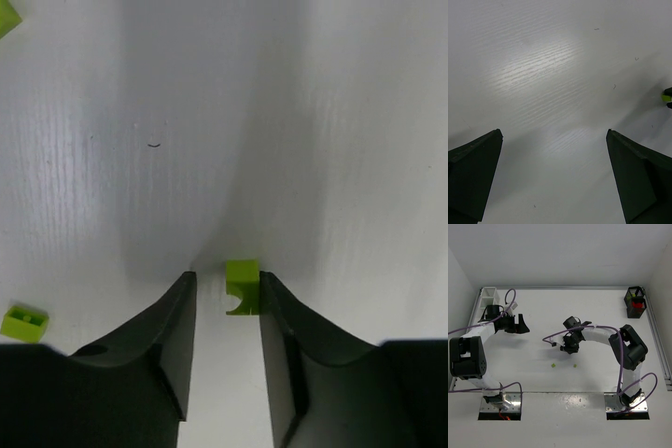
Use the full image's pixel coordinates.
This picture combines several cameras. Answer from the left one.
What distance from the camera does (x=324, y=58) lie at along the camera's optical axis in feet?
0.39

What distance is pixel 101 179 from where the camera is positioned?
0.443ft

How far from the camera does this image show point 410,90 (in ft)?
0.41

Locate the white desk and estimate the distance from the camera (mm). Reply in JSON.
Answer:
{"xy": [376, 112], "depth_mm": 126}

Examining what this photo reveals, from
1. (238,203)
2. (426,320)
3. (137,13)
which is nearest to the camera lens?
(137,13)

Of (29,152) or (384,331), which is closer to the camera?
(29,152)

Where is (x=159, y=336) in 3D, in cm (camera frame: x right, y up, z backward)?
(-1.5, -2.6, -8.3)

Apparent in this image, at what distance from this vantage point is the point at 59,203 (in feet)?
0.45

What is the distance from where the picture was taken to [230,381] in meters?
0.17

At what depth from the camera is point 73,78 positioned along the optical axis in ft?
0.40

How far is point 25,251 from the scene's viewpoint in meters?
0.15

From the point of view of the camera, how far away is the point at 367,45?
0.388 feet

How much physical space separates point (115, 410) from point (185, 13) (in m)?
0.11

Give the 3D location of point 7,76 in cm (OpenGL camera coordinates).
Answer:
(-7.1, 4.8, -12.2)

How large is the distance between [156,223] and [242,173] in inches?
1.49

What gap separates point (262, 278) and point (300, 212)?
0.03m

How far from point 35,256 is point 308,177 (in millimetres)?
111

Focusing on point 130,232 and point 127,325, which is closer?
point 127,325
